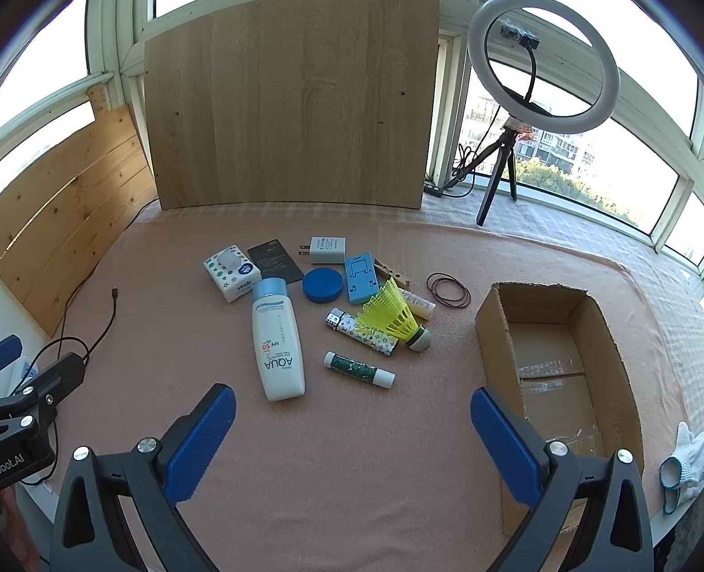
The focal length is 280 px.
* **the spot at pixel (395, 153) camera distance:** 427 millimeters.
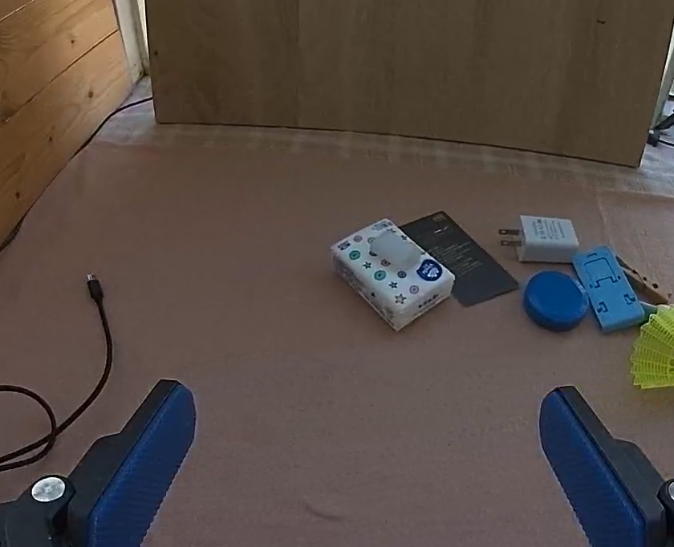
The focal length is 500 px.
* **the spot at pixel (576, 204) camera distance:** 424 millimeters.
